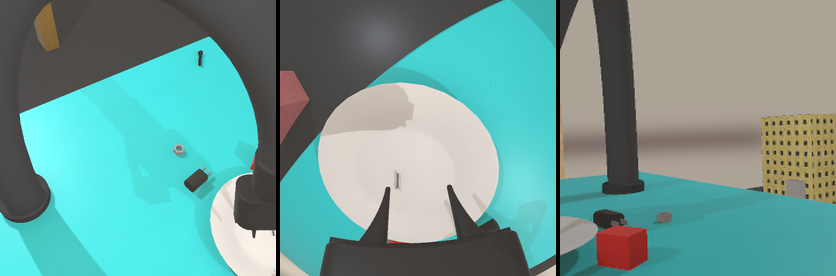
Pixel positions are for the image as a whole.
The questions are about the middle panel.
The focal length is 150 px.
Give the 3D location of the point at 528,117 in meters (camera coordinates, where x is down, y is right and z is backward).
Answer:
(-0.023, 0.122, -0.141)

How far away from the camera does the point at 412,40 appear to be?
925 millimetres

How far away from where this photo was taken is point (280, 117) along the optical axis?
91.9 cm

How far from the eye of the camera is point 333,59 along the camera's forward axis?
3.310 ft

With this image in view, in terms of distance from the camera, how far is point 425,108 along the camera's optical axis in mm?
137

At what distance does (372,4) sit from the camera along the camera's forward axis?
842 millimetres

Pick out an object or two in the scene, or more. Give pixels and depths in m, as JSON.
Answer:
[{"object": "bolt", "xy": [397, 186], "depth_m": 0.175}, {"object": "plate", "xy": [412, 150], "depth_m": 0.162}]

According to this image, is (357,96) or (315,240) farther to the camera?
(315,240)

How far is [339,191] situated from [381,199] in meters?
0.059

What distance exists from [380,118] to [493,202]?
0.579 ft

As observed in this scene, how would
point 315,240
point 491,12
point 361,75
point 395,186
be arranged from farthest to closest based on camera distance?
point 361,75
point 315,240
point 395,186
point 491,12

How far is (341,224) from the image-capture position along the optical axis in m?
0.232

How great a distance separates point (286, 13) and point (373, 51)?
53.36 inches

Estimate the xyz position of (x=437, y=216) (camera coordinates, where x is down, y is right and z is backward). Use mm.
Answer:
(101, 27, -184)

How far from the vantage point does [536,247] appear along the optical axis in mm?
210

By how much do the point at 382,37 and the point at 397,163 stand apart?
1.095 metres

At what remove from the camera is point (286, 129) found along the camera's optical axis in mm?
1206

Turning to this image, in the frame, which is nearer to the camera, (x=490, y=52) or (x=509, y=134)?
(x=490, y=52)
